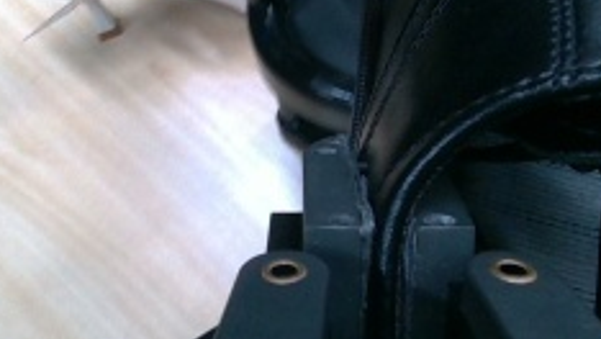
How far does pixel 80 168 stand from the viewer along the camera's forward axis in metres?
0.337

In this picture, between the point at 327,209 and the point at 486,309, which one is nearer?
the point at 486,309

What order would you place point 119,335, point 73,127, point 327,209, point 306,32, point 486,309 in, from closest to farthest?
point 486,309 → point 327,209 → point 306,32 → point 119,335 → point 73,127

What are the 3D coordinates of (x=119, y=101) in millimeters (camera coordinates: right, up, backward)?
(-114, 43, -355)

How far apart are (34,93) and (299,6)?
222mm

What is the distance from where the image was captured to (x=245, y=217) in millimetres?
309

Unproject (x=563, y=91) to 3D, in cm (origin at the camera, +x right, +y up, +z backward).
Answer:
(3.5, 1.1, -7.3)

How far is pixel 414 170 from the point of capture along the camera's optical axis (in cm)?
8.3

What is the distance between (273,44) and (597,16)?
6.20 inches

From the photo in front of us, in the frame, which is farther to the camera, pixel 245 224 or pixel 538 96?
pixel 245 224

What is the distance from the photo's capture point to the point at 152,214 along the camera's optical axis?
0.317 m

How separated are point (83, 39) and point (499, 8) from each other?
0.352 metres

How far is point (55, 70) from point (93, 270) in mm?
147

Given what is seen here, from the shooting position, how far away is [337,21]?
8.79 inches

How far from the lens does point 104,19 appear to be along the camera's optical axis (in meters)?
0.372

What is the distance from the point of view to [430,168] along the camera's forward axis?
0.083 metres

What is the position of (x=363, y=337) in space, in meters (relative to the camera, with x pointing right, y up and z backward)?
(0.010, -0.025, -0.084)

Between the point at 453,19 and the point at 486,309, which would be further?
the point at 453,19

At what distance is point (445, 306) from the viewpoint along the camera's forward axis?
82 millimetres

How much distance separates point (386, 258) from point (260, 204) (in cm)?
23.1

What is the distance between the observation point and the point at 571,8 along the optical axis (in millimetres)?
80

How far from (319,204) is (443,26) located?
0.037 m

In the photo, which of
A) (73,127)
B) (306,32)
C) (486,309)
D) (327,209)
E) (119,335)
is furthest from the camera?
(73,127)
